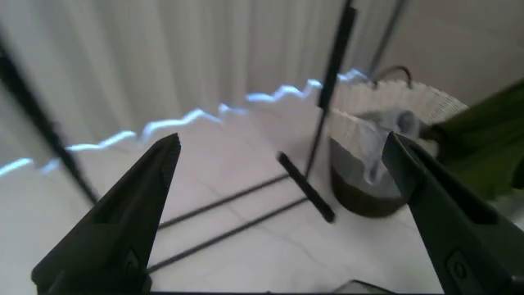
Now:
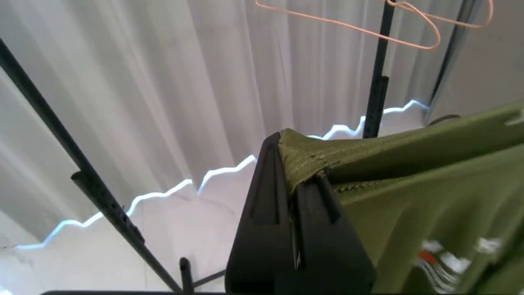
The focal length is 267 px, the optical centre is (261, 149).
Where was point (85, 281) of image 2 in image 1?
out of view
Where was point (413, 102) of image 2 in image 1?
[355, 72]
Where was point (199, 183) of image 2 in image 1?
[139, 135]
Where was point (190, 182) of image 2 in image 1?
[129, 134]
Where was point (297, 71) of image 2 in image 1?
[254, 20]
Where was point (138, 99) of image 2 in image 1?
[67, 22]
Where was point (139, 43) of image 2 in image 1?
out of view
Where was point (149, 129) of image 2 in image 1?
[80, 63]
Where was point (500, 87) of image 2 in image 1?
[428, 59]
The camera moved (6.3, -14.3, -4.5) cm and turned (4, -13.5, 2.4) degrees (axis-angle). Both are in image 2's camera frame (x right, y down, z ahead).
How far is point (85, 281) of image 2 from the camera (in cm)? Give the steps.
In image 1: out of view, so can't triangulate
Depth: about 114.7 cm
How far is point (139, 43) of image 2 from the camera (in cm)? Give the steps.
In image 1: out of view, so can't triangulate
Depth: about 100.5 cm
